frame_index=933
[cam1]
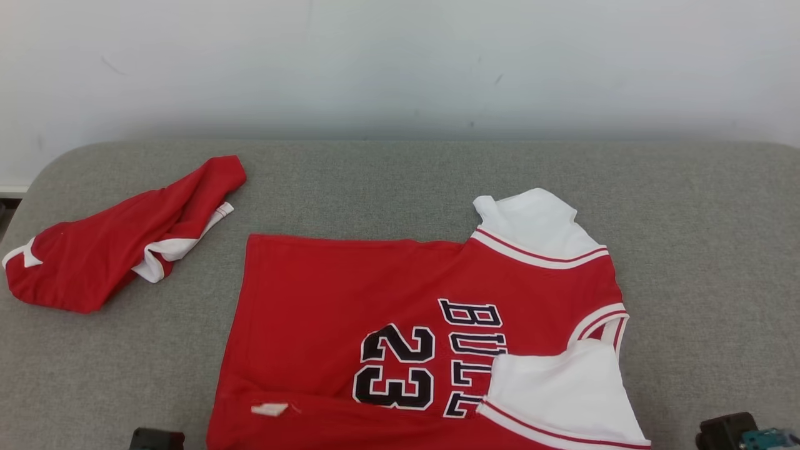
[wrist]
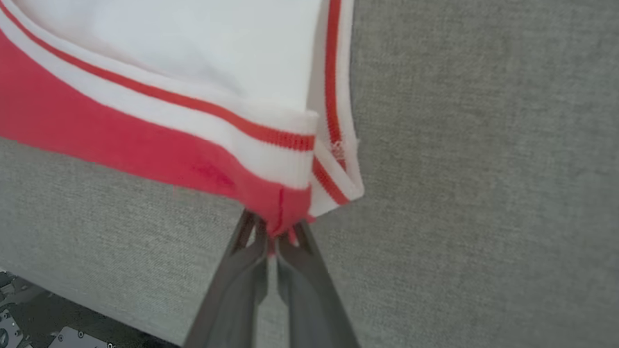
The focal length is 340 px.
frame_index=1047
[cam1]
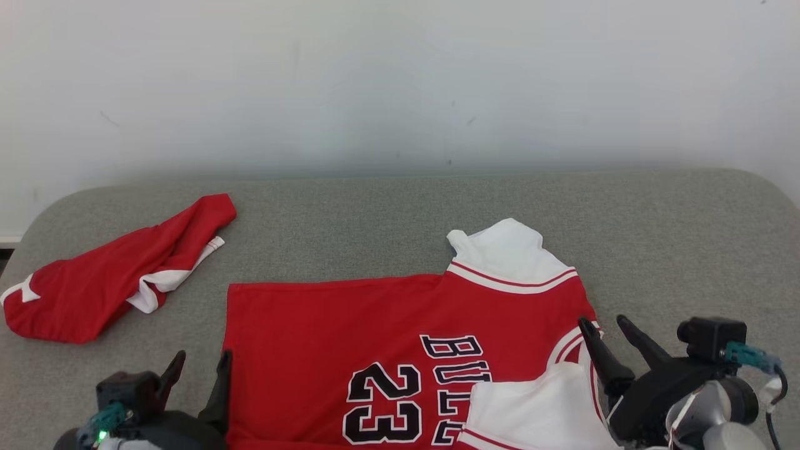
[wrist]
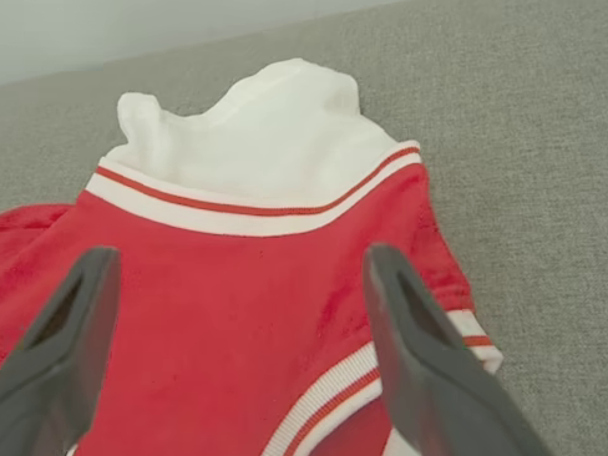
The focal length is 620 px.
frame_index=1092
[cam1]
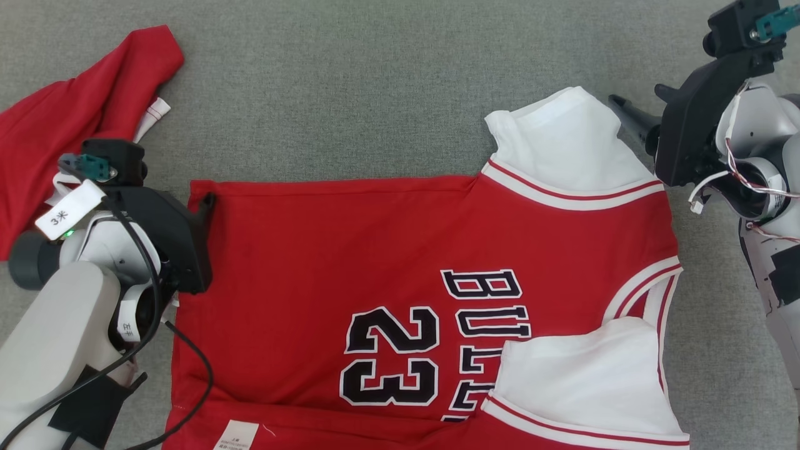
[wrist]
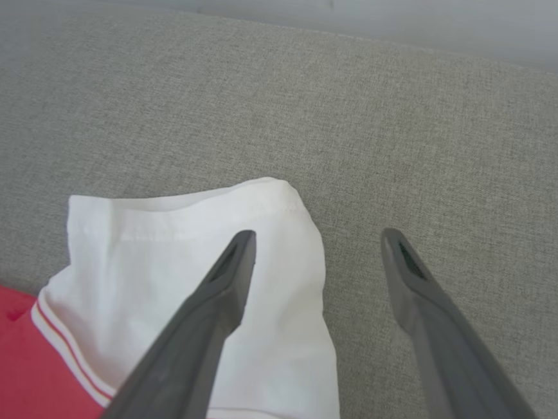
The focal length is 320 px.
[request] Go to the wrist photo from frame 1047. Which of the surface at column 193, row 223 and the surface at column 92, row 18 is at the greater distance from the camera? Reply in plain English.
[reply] The surface at column 92, row 18, it's more distant.
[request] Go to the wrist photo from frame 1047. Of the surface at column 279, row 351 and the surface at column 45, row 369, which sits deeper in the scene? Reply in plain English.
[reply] The surface at column 279, row 351 is deeper.
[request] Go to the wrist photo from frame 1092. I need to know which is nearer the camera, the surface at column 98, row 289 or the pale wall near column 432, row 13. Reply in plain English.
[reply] The surface at column 98, row 289, by the look of it.
